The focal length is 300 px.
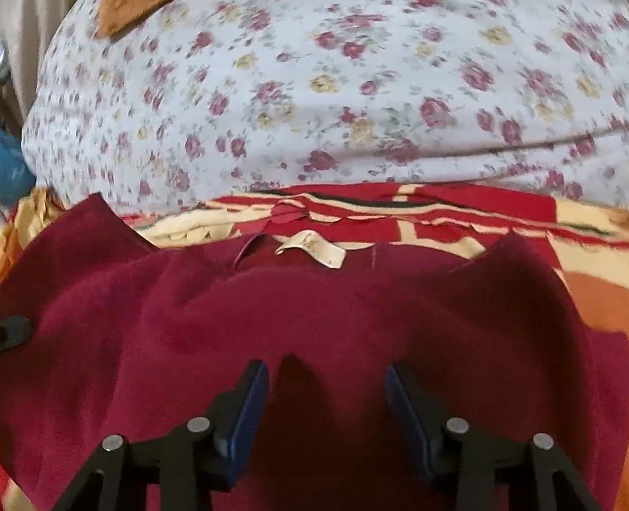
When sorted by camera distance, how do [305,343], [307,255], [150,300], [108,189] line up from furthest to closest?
[108,189], [307,255], [150,300], [305,343]

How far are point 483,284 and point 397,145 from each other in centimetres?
16.2

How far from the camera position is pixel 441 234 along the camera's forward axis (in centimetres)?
21.1

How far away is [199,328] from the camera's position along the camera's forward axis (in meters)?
0.141

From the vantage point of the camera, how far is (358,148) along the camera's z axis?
0.843 feet

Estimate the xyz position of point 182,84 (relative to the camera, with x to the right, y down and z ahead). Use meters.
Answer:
(-0.165, -0.219, 0.308)

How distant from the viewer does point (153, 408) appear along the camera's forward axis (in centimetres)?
11.4

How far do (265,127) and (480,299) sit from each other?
9.90 inches

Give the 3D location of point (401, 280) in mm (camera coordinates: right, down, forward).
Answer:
(45, 13, 151)

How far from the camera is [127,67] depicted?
0.330 meters

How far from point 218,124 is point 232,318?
247 mm

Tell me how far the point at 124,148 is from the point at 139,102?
72 mm

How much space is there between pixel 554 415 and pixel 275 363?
0.126 m

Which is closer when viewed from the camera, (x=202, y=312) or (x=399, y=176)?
(x=202, y=312)

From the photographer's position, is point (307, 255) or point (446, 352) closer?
point (446, 352)

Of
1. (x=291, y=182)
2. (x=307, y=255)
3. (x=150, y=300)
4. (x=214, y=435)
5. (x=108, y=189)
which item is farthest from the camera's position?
(x=108, y=189)

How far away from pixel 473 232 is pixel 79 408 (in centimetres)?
29.6

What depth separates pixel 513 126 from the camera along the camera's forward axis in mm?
196

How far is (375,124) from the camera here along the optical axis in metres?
0.240

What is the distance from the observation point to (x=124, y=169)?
1.232 feet

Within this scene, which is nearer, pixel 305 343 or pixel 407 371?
pixel 407 371

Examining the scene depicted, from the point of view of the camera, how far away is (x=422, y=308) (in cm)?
12.9

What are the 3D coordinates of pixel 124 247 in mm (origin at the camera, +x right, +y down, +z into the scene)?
(-142, -10, 192)
